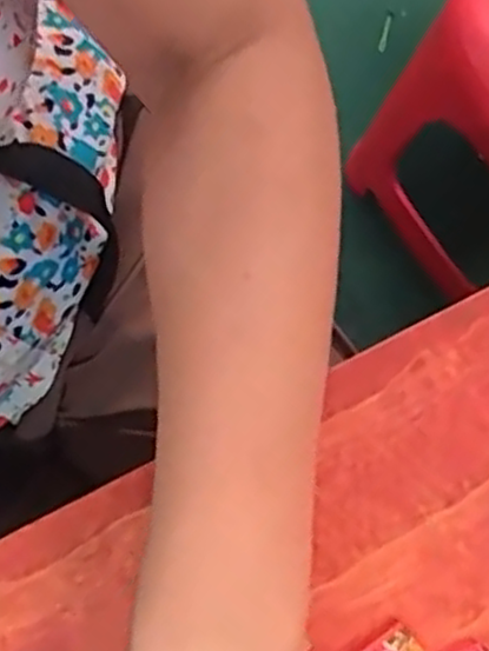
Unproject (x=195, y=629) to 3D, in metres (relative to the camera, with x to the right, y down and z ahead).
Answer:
(-0.014, 0.085, 0.231)

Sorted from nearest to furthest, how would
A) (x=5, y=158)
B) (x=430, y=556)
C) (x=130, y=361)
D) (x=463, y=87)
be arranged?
(x=430, y=556), (x=5, y=158), (x=130, y=361), (x=463, y=87)

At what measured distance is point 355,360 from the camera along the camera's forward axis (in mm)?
332

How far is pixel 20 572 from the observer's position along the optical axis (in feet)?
1.04

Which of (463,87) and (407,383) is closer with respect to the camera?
(407,383)

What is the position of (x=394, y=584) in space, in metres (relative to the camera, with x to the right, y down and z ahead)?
(0.057, 0.099, 0.309)

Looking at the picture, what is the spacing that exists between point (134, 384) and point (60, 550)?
0.10 meters

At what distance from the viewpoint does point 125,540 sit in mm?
316

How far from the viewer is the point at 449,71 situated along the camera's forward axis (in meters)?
0.71

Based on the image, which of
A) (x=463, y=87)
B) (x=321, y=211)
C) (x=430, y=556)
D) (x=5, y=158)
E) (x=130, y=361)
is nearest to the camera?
(x=321, y=211)

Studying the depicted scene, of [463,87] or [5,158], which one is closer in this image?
[5,158]

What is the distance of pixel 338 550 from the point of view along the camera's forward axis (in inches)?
12.41

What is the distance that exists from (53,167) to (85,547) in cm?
16.5

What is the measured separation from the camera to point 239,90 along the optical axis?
0.887 feet

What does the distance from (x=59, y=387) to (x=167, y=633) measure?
203 millimetres

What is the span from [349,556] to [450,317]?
0.336 feet

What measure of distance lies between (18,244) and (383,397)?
0.559ft

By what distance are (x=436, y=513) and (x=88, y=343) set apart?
0.19 metres

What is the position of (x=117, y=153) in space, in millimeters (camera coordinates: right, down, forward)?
(-62, -84, 410)

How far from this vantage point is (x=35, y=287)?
37.3 cm

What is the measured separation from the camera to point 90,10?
275 millimetres

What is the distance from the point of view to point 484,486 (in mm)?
316

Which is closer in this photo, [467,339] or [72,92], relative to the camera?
[467,339]
